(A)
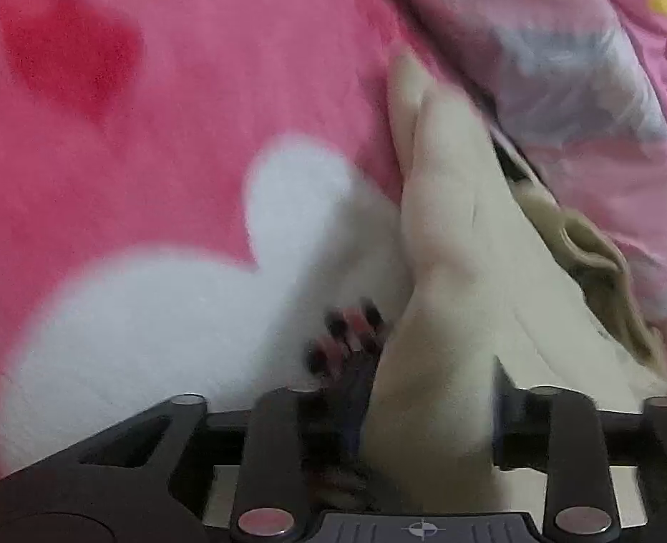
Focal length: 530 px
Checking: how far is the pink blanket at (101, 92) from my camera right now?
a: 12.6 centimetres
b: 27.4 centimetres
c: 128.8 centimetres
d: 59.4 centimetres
a
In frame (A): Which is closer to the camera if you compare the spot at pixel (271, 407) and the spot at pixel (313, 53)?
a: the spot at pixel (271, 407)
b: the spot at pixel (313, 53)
a
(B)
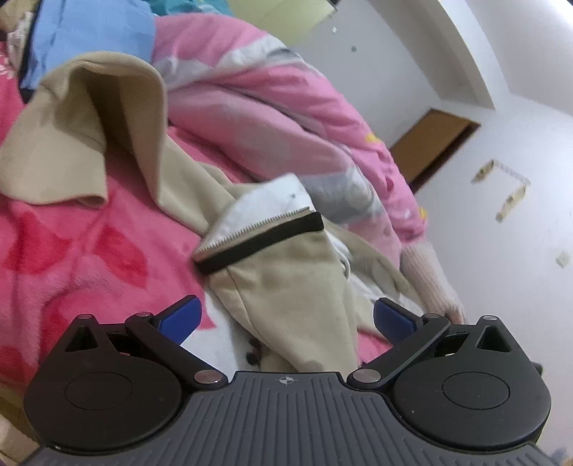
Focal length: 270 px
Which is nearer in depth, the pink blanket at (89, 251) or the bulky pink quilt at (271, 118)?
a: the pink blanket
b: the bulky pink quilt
a
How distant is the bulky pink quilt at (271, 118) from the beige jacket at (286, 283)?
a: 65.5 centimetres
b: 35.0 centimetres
b
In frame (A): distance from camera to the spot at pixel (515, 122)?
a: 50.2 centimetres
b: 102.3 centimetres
a
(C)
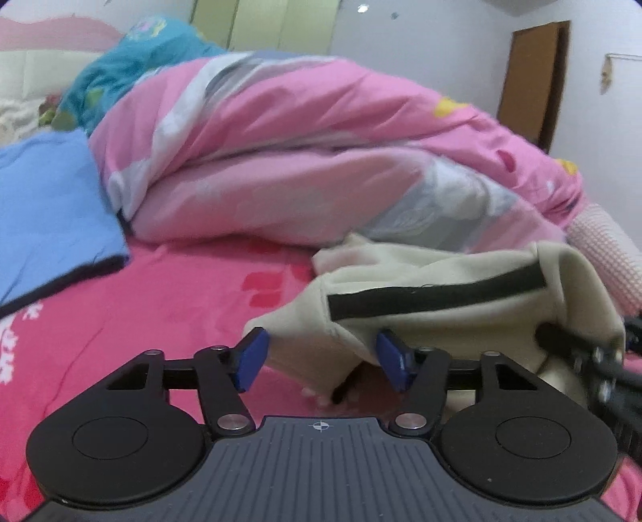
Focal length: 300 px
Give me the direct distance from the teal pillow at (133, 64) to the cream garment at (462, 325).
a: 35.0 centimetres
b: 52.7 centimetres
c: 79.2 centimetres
c
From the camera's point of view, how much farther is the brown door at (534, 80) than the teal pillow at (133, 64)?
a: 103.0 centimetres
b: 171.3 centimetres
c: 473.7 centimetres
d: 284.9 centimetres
a
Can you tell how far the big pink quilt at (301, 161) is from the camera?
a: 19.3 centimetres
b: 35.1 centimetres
b
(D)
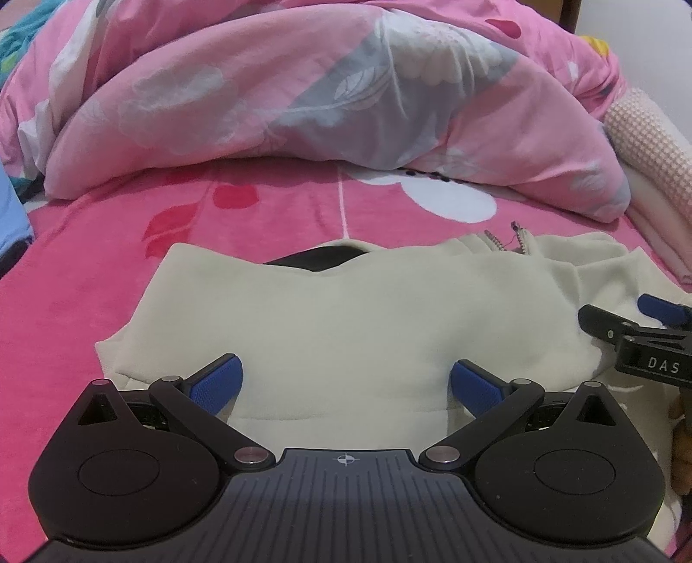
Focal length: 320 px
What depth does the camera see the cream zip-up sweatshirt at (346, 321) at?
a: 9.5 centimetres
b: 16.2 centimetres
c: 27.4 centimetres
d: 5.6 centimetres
b
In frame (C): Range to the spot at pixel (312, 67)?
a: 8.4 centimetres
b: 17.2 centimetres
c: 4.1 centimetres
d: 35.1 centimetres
d
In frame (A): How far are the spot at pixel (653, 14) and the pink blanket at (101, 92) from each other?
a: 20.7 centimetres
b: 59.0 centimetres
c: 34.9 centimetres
b
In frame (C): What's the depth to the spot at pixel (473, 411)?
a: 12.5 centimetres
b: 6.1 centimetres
b
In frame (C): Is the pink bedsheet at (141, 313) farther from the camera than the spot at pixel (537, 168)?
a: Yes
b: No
b
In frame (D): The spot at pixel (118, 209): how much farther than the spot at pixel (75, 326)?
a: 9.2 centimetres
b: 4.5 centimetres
a
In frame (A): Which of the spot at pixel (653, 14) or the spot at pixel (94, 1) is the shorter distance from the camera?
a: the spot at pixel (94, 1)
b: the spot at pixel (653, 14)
a
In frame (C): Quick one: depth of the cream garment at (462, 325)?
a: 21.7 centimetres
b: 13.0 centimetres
b
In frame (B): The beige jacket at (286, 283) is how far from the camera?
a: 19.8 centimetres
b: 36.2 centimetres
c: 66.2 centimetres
a
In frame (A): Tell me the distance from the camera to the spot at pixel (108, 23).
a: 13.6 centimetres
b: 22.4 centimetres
a
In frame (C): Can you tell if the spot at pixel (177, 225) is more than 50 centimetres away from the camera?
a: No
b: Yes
a
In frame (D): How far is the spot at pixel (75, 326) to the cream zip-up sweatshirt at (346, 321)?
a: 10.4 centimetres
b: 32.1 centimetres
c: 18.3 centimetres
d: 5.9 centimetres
c
